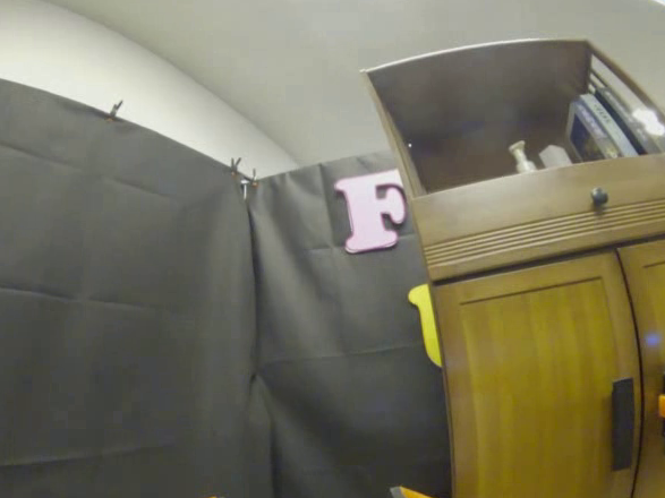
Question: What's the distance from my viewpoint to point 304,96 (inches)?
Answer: 114.1 inches.

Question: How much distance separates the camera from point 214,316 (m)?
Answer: 1.143 meters.

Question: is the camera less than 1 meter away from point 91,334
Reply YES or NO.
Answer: YES.

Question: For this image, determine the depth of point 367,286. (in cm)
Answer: 129.2 centimeters.

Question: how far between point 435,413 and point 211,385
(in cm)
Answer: 73.9 centimeters.

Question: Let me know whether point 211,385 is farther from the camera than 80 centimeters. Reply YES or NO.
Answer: YES.

